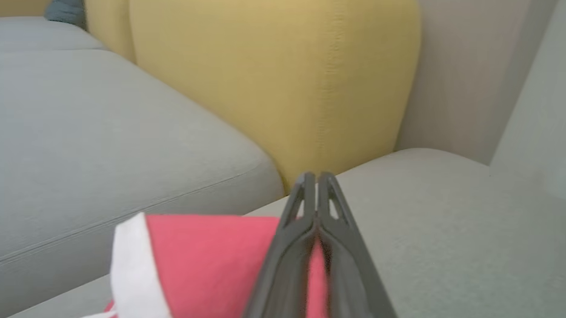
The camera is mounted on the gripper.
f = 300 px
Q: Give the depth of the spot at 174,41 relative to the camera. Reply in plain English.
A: The spot at 174,41 has a depth from the camera of 924 mm.
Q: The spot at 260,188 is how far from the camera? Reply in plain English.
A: The distance between the lens and the spot at 260,188 is 554 mm.
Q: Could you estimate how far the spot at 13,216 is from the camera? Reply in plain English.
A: Seen from the camera, the spot at 13,216 lies at a depth of 376 mm.
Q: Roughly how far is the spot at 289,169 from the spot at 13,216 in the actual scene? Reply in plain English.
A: As the crow flies, the spot at 289,169 to the spot at 13,216 is 421 mm.
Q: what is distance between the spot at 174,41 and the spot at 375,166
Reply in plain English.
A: The spot at 174,41 and the spot at 375,166 are 739 mm apart.
